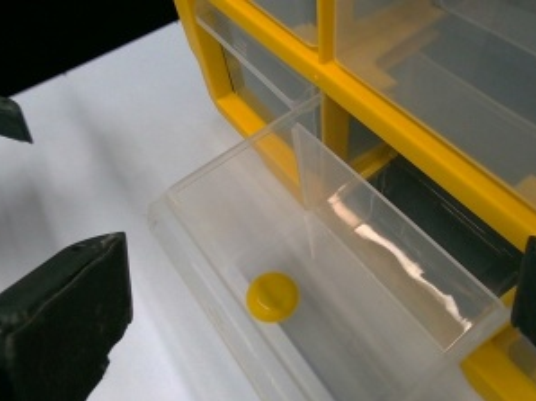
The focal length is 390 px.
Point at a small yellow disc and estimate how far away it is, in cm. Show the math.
Position in the image: (272, 290)
Endpoints: (247, 296), (297, 296)
Apparent size = 297 - 247 = 50 px
Actual size ≈ 2.7 cm
Distance from the camera = focal length × actual size / apparent size = 390 × 2.7 / 50 = 21.1 cm
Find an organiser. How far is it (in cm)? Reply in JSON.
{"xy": [394, 313], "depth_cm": 22.7}
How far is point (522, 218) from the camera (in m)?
0.120
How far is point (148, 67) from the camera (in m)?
0.374
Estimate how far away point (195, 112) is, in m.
0.335
